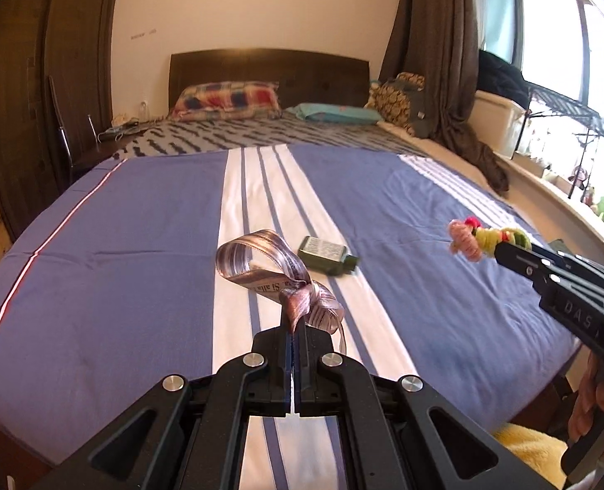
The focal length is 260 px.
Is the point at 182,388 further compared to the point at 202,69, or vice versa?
the point at 202,69

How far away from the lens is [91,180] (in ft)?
1.809

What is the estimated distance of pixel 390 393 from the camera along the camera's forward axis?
0.228 feet

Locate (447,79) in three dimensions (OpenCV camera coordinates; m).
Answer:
(0.851, -0.955, 1.080)

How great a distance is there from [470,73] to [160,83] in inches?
79.54

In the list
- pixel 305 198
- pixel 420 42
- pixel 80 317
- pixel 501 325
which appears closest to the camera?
pixel 80 317

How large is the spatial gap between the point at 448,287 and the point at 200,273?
0.347 meters

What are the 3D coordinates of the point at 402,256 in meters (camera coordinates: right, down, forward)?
(0.158, 0.017, 0.383)

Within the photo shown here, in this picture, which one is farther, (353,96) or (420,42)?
(353,96)

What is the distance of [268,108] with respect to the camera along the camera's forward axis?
129.6 cm

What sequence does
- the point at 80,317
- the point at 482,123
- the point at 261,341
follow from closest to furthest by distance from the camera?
the point at 261,341 < the point at 80,317 < the point at 482,123

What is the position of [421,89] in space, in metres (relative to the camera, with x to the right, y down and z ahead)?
(0.785, -1.013, 1.311)

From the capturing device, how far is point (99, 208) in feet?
1.426

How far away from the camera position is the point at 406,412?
56 millimetres

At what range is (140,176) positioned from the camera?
1.902ft

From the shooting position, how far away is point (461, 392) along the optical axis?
20.0 cm

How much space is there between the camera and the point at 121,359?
19.9 centimetres

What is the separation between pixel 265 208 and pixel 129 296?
0.953 feet

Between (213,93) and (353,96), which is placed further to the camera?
(353,96)

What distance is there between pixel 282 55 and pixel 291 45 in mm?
121

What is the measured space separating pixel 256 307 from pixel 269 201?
26.9cm

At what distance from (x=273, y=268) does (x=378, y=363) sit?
0.182 m

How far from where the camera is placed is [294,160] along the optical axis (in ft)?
2.352
